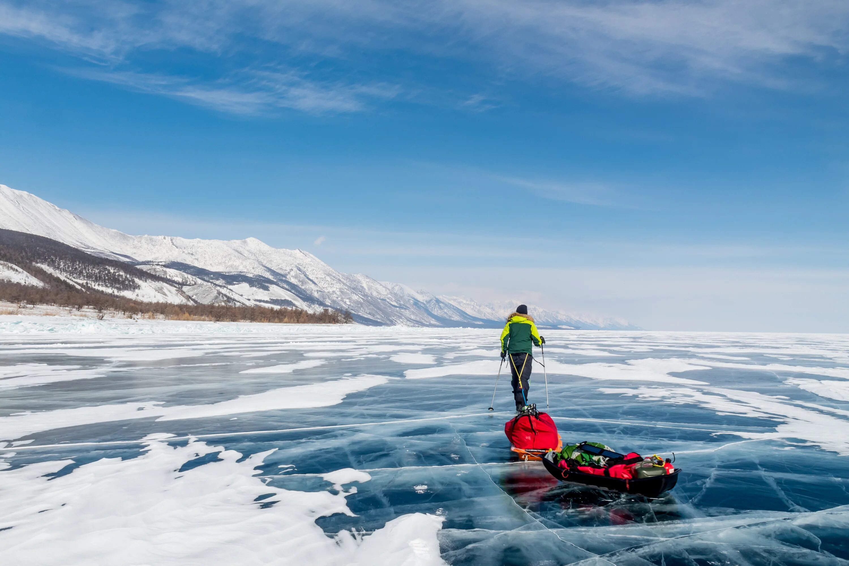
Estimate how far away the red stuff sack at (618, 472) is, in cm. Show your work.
Edges: (607, 470), (631, 470)
True span ≈ 25.1 cm
Span in the image = 631 − 607 = 24 px
Focal length ≈ 480 px
Depth = focal length × true span / span in the image = 480 × 25.1 / 24 = 502.0 cm
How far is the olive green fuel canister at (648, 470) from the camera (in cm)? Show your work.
Edges: (636, 471), (664, 467)
True span ≈ 30.5 cm
Span in the image = √((664 − 636)² + (471 − 467)²) = 28 px
Depth = focal length × true span / span in the image = 480 × 30.5 / 28 = 522.9 cm
